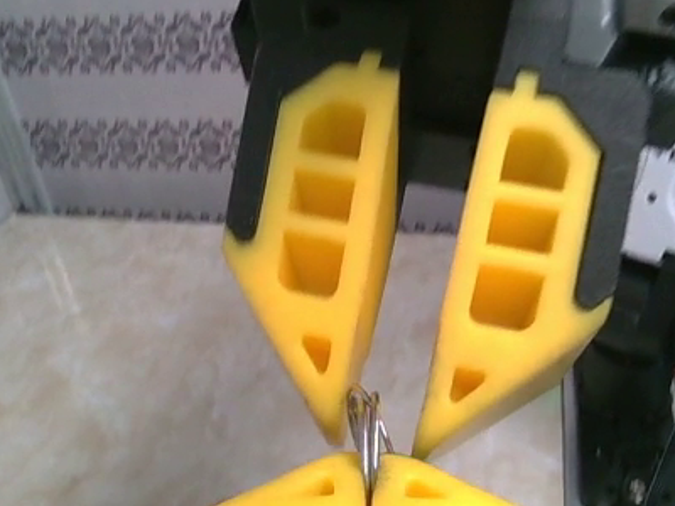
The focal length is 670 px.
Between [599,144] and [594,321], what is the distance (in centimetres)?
3.0

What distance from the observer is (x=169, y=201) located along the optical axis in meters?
0.92

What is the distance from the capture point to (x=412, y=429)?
1.692 feet

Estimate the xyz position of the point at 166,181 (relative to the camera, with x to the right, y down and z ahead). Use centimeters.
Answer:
(-23.0, -9.7, 90.3)

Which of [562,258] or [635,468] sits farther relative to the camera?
[635,468]

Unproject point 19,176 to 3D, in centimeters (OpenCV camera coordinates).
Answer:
(-44.4, -10.8, 94.1)

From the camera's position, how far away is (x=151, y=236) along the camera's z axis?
2.675ft

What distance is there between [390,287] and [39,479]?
353 millimetres

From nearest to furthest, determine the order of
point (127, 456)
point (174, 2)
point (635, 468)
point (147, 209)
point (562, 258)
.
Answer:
1. point (562, 258)
2. point (635, 468)
3. point (127, 456)
4. point (174, 2)
5. point (147, 209)

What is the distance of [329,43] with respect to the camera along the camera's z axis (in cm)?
12.1

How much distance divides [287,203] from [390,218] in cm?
2.4

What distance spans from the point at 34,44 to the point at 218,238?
13.53 inches

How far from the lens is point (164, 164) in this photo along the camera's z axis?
34.98 inches

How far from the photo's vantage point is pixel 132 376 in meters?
0.60

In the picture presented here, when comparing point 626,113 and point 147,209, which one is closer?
point 626,113

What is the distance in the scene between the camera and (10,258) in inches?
31.72

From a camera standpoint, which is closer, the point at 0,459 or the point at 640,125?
the point at 640,125

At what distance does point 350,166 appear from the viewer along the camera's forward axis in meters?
0.12

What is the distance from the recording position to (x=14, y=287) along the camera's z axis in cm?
75.2

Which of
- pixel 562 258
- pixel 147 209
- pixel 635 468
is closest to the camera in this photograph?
pixel 562 258

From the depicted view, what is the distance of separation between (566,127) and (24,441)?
1.832ft

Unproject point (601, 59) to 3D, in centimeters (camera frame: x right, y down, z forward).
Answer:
(4.6, -3.3, 11.2)

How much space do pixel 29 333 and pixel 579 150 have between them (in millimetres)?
674
